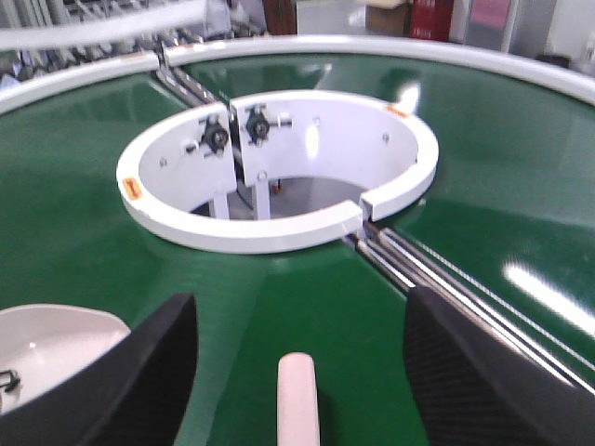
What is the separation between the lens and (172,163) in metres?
1.031

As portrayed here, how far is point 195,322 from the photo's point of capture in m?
0.128

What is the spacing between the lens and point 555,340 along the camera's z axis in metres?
0.567

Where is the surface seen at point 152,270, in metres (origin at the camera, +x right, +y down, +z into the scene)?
(-0.219, 0.093, 0.690)

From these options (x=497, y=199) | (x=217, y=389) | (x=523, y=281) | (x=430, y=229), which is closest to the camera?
(x=217, y=389)

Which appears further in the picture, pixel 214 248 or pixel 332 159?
pixel 332 159

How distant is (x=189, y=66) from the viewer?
4.985 feet

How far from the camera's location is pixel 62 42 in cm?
183.6

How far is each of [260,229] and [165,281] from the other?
15.7 centimetres

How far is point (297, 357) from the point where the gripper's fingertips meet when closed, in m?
0.386

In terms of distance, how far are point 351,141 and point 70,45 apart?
133.0cm

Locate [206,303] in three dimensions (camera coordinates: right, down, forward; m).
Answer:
(-0.126, 0.130, 0.633)

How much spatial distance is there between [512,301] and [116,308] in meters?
0.534

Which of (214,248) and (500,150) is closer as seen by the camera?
(214,248)

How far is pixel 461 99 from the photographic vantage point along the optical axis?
1220 mm

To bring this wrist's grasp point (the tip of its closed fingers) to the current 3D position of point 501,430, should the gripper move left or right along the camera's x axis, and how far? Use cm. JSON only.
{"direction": "right", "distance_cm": 3.0}

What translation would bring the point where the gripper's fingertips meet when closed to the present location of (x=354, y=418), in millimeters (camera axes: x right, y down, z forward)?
(59, 192, 369)

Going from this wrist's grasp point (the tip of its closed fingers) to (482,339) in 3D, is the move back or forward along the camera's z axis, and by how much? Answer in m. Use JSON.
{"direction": "back", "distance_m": 0.030}

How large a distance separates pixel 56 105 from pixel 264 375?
106.7 centimetres

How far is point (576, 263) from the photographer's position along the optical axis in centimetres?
68.0

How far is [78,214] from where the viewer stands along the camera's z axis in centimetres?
82.1

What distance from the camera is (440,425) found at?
0.098 meters

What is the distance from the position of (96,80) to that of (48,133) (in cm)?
35.9

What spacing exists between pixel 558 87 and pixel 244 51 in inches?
38.38

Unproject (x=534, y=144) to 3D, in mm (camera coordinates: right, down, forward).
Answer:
(504, -138, 997)

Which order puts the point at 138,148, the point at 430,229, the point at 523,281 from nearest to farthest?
the point at 523,281 → the point at 430,229 → the point at 138,148

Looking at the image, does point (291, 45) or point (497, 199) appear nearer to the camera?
point (497, 199)
